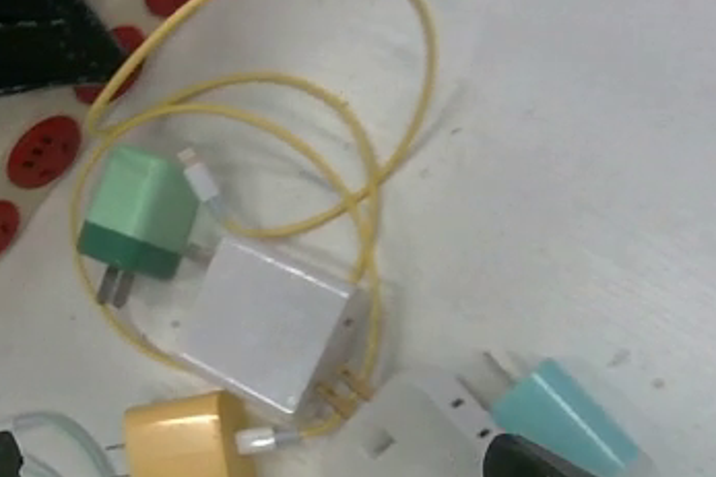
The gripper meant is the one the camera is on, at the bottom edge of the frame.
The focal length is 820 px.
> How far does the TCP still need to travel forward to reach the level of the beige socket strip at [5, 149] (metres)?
That'd be 0.184 metres.
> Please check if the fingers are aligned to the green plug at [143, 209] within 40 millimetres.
no
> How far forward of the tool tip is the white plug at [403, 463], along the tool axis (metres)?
Around 0.066 metres forward.
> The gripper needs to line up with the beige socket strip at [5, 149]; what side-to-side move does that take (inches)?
It's 3.9 inches to the left.
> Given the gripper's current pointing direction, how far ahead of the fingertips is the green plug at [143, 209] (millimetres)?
153 millimetres ahead.
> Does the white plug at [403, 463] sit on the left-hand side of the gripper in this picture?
no
